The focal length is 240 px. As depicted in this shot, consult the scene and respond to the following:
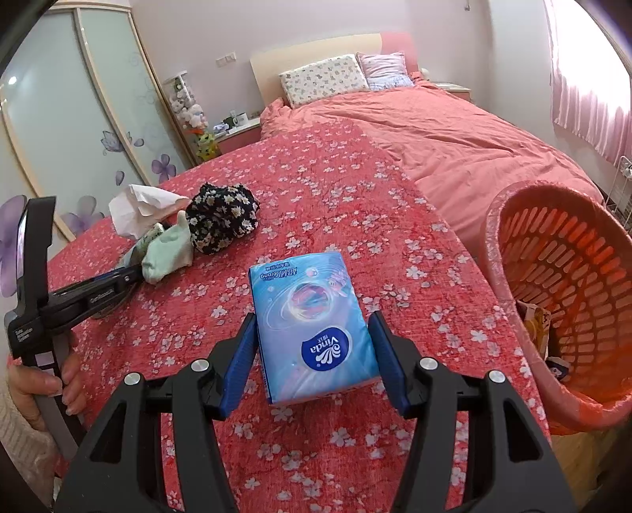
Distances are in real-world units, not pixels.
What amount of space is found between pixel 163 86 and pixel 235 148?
0.999 m

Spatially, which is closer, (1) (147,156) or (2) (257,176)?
(2) (257,176)

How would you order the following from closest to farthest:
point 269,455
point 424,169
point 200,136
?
1. point 269,455
2. point 424,169
3. point 200,136

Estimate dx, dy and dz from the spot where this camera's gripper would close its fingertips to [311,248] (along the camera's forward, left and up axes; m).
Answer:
(0.059, 0.004, 0.043)

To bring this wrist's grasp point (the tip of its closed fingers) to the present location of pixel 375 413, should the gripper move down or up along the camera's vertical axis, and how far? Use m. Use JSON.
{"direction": "down", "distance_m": 0.041}

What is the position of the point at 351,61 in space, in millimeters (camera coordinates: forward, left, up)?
(1493, -287, 1590)

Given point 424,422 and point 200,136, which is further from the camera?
point 200,136

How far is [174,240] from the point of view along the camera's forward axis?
20.9cm

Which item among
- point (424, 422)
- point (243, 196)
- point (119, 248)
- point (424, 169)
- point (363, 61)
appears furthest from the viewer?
point (363, 61)

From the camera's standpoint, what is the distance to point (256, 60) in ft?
4.913

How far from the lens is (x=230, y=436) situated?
0.340ft

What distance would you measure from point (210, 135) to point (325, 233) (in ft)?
6.895

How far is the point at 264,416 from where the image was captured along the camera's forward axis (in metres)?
0.110

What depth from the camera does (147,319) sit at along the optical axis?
0.178 m

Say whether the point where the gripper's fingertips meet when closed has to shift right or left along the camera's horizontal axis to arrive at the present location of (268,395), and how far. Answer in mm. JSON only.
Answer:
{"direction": "left", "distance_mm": 21}

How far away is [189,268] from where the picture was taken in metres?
0.210

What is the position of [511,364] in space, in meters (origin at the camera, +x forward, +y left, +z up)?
(0.092, -0.107, -0.059)

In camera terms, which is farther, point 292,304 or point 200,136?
point 200,136

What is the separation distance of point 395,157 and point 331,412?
2.710 feet

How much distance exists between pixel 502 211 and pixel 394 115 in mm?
1204

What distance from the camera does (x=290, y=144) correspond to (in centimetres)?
36.2

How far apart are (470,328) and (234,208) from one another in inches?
7.63

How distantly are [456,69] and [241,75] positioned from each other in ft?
7.028

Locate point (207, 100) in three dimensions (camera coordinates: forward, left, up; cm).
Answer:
(169.0, 97.0, 139.5)

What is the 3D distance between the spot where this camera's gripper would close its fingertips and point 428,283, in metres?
0.074

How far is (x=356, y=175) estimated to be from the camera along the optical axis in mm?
248

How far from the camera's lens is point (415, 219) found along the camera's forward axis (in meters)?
0.184
